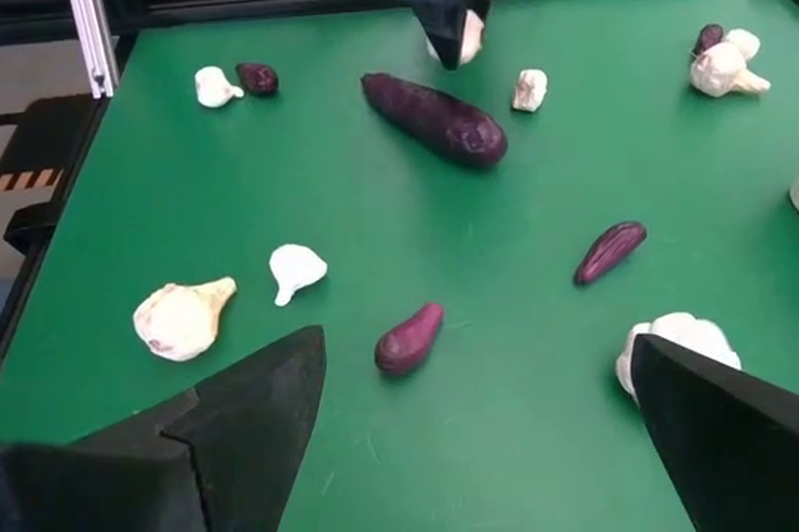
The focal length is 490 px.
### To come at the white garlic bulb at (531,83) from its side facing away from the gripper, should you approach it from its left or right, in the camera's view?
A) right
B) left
A)

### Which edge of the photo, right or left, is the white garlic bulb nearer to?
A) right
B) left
A)

